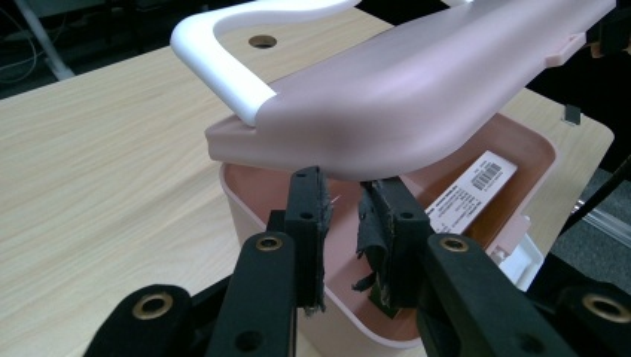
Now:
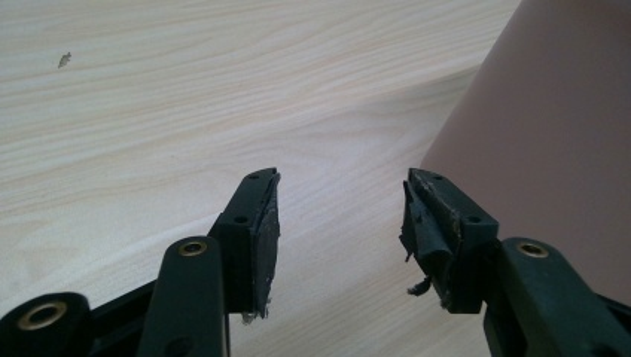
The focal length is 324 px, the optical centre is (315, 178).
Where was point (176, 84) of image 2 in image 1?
[73, 234]
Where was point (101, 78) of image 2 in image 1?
[13, 246]
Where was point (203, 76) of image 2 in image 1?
[93, 223]
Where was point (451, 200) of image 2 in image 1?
on the gripper
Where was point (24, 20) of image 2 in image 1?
out of view
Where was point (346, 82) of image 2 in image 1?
[199, 197]
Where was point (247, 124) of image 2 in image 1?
[129, 251]
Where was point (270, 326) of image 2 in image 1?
out of view
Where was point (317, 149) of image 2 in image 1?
[180, 256]
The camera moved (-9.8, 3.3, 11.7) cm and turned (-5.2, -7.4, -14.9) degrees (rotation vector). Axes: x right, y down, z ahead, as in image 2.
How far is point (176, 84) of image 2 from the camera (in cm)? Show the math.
Same point in image 1: (73, 234)
Lens distortion: small
With the camera's turn undone = (73, 234) rotated by (5.2, 7.4, 14.9) degrees = (131, 148)
Disparity in y = 148 - 84 = 64 px
Pixels from centre = 148 - 178 = -30 px
Depth = (focal length × move down - pixels from centre × move ahead) / disparity = (324 × 3.3 - (-30) × 11.7) / 64 = (1069.2 - (-351)) / 64 = 1420.2 / 64 = 22.2 cm
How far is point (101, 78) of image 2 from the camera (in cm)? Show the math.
Same point in image 1: (13, 246)
Lens distortion: small
With the camera's turn undone = (13, 246) rotated by (5.2, 7.4, 14.9) degrees = (81, 145)
Disparity in y = 145 - 78 = 67 px
Pixels from centre = 145 - 178 = -33 px
Depth = (focal length × move down - pixels from centre × move ahead) / disparity = (324 × 3.3 - (-33) × 11.7) / 67 = (1069.2 - (-386.1)) / 67 = 1455.3 / 67 = 21.7 cm
